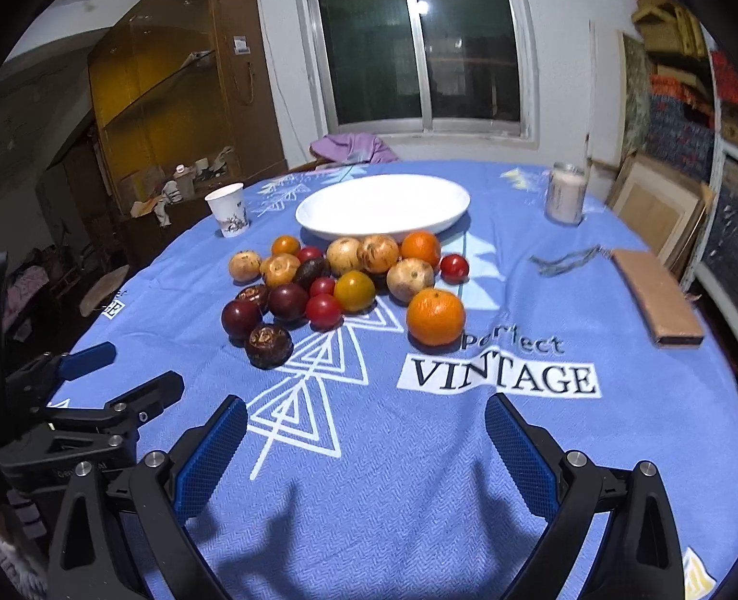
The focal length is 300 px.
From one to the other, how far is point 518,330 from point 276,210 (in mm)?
503

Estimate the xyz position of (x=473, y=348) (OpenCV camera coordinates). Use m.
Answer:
(0.083, 0.038, 0.222)

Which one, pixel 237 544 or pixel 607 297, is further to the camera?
pixel 607 297

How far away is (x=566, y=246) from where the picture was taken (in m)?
0.330

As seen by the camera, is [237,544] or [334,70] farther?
[334,70]

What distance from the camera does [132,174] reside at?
53.08 inches

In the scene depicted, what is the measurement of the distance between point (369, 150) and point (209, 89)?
950 mm

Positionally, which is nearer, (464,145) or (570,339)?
(570,339)

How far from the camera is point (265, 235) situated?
18.03 inches

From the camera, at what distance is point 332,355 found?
0.238m

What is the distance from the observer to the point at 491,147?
1.271m

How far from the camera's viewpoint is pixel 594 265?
0.287m

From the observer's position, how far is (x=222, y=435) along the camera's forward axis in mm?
84

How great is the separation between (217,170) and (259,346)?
5.547 ft

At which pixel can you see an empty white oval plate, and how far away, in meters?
(382, 207), 0.470 meters

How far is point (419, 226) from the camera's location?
32.5 cm

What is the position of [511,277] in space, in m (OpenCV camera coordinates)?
(0.150, -0.025, 0.286)

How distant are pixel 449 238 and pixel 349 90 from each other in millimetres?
1516
